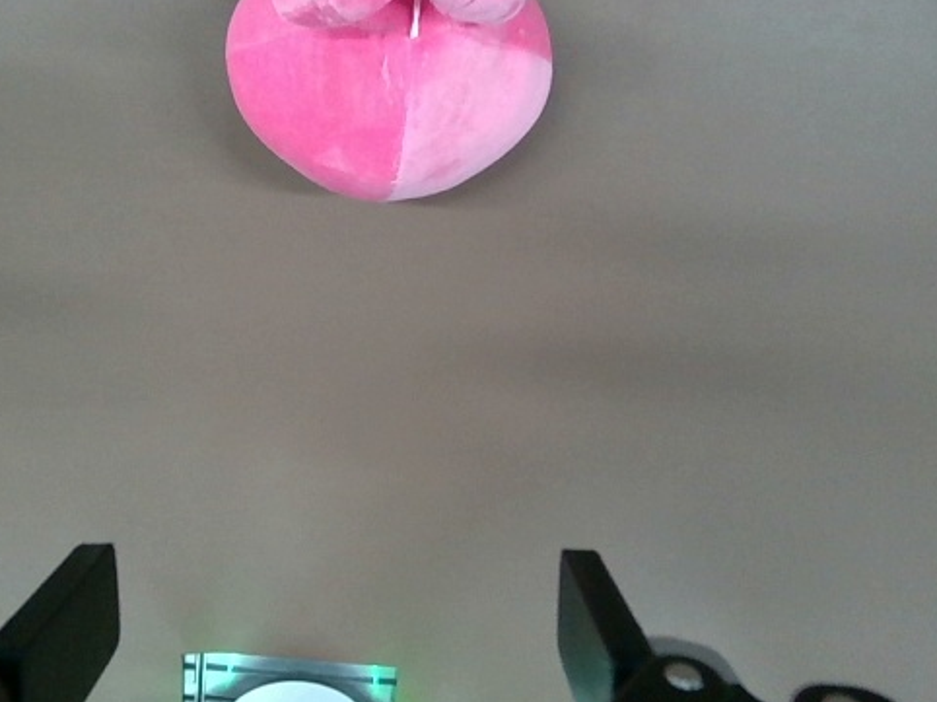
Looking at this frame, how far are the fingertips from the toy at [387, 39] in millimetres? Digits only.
268
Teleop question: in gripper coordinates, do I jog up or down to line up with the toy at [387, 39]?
up
